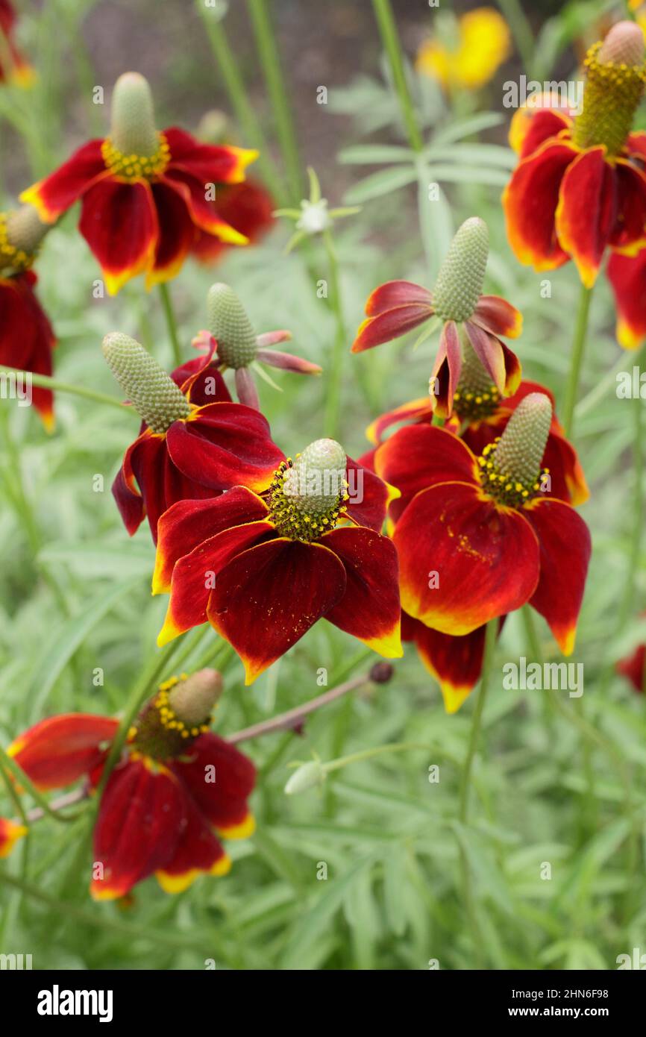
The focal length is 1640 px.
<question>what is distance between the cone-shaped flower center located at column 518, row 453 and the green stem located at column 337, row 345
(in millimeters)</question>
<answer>81 millimeters.</answer>
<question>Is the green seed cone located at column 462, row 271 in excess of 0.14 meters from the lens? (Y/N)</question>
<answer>Y.</answer>
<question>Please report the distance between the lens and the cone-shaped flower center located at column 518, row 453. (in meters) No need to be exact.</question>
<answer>0.29 meters.</answer>
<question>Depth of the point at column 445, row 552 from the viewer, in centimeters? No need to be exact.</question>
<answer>29 centimeters.</answer>
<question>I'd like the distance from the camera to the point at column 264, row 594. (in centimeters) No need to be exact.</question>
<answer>27 centimeters.</answer>
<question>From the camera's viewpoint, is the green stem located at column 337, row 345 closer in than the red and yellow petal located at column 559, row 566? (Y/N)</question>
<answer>N.</answer>
